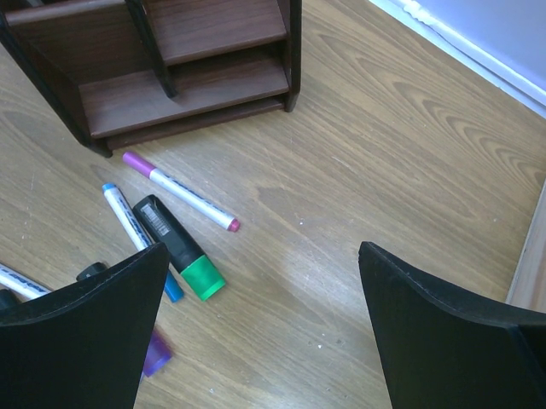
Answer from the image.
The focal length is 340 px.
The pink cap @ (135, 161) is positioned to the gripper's left.
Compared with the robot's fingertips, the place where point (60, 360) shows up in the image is lower.
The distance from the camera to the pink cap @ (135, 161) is 0.305 metres.
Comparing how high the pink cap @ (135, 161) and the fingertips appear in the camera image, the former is higher.
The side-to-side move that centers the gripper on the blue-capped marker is 0.137 metres to the left.
